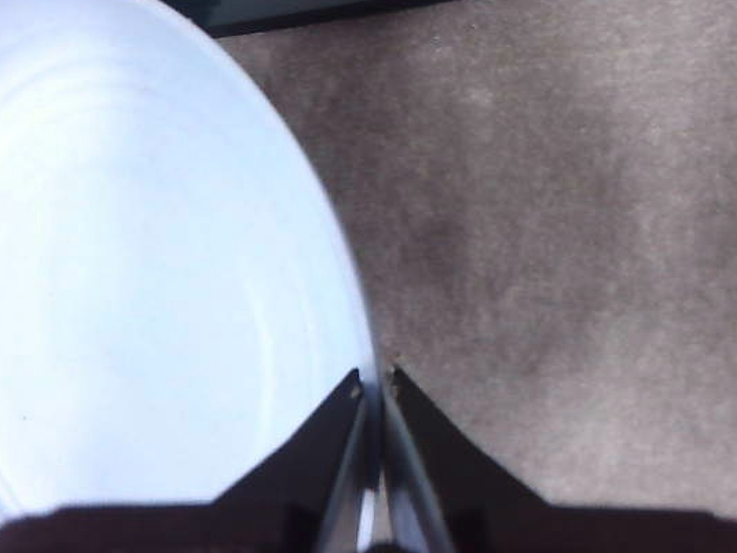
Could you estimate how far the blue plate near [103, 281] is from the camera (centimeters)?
18.0 centimeters
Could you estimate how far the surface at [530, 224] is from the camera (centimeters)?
20.9 centimeters
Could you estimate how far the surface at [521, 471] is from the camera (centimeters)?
20.5 centimeters
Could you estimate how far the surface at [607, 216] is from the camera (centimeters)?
19.6 centimeters
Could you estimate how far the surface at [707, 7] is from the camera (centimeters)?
18.5 centimeters
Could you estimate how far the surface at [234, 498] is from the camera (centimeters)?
8.1 centimeters
